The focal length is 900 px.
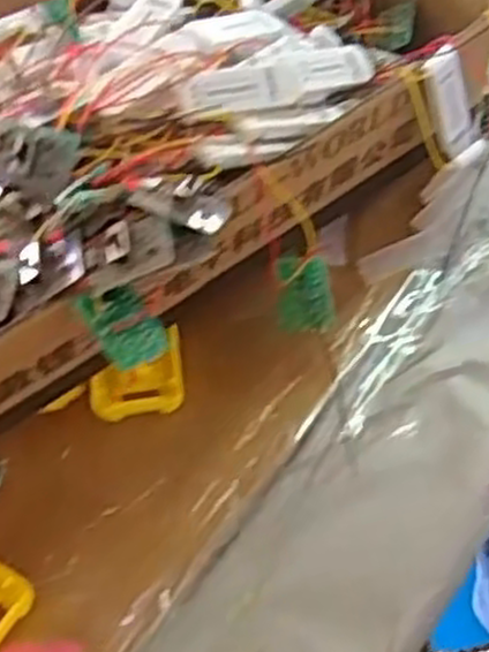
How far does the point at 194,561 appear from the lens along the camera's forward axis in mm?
395

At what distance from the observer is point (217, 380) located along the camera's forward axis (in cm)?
45.5

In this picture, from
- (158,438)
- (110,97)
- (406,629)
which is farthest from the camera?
(158,438)

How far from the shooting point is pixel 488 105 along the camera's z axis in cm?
47.4

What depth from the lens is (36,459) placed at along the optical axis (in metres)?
0.45

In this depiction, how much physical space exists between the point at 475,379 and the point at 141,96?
20.0cm

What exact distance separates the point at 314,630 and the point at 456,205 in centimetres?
23.8

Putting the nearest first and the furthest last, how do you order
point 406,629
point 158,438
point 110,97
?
point 406,629, point 110,97, point 158,438

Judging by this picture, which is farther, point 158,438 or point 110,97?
point 158,438

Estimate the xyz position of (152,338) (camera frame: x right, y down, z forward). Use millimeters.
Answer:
(-35, 5, 360)

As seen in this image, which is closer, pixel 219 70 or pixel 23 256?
pixel 23 256

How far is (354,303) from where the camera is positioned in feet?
1.54

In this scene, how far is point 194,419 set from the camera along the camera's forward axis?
1.455 ft

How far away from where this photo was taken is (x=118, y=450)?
1.454 feet

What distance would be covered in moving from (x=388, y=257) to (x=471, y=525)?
0.15 meters

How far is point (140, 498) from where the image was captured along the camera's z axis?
42.2cm

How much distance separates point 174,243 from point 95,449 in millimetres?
135

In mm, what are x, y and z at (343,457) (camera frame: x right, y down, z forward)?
(46, 61, 414)

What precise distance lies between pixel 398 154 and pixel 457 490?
0.619 ft

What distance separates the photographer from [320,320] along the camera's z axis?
42.5 centimetres

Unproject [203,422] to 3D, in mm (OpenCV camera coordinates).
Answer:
(-19, 47, 442)

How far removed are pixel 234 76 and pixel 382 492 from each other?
19.8 cm
